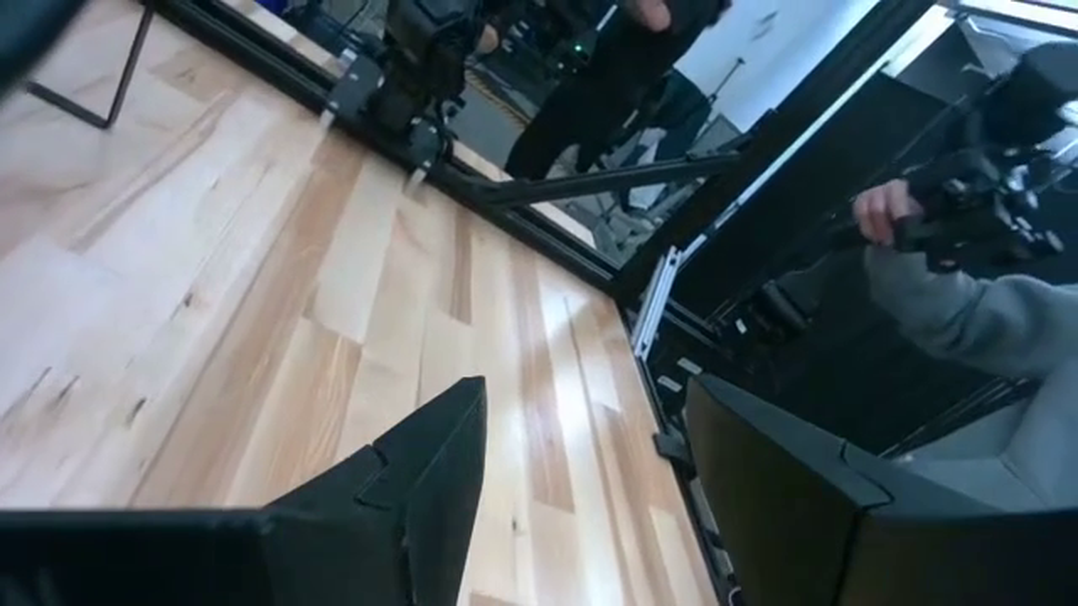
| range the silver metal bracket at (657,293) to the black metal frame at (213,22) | 56.9 centimeters |
